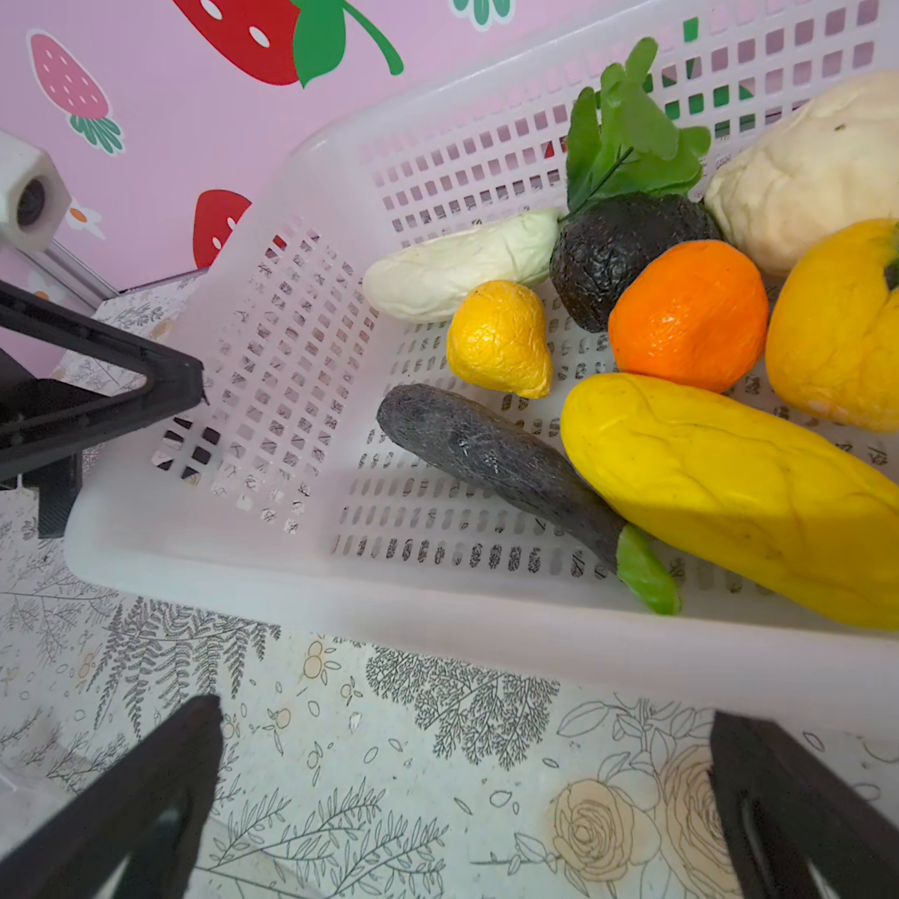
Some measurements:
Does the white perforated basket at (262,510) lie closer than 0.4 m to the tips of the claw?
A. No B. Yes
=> B
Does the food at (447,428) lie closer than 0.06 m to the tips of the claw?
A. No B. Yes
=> A
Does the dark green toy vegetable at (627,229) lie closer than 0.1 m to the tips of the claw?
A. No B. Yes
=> A
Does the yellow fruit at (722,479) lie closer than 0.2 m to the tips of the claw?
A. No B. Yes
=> B
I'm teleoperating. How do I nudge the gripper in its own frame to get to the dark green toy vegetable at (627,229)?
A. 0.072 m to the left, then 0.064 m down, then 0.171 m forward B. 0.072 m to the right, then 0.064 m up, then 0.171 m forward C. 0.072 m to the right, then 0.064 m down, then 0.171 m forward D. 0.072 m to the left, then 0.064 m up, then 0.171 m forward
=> B
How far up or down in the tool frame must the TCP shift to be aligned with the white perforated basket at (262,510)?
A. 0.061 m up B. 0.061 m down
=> B
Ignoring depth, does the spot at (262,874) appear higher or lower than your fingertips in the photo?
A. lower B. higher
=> A
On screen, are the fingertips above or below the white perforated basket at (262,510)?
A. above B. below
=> B
